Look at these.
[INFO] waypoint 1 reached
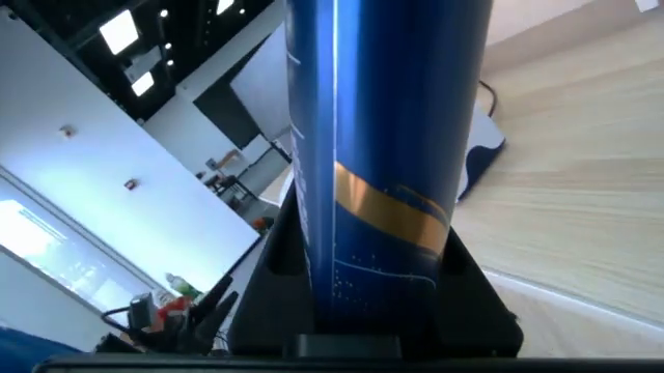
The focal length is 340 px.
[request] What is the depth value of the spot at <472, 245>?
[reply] 32.7 centimeters.
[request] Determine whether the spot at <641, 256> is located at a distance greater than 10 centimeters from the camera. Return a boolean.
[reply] True
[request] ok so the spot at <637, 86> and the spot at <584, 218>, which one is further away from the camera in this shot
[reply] The spot at <637, 86>.
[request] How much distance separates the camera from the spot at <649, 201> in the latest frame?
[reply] 23.9 centimeters.
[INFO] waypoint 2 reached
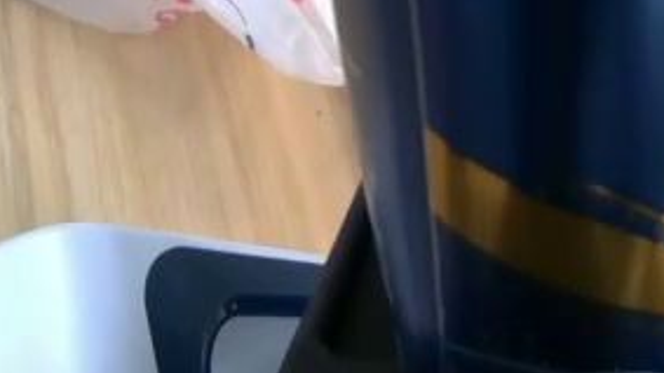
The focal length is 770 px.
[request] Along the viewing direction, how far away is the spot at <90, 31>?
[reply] 23.8 centimeters.
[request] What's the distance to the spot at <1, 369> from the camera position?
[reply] 9.4 centimeters.
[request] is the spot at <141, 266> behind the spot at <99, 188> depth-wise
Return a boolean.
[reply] False
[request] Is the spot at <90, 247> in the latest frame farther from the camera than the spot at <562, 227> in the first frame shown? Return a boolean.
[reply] False
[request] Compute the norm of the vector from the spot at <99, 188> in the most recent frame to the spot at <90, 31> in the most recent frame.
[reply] 5.5 centimeters.
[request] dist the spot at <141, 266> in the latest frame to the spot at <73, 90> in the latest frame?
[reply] 12.4 centimeters.
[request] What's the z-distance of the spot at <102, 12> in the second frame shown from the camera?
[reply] 21.4 centimeters.
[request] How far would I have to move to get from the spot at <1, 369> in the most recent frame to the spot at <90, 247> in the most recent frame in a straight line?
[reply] 1.7 centimeters.
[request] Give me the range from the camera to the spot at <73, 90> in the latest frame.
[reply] 21.8 centimeters.
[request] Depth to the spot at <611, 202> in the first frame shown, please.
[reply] 25.8 centimeters.
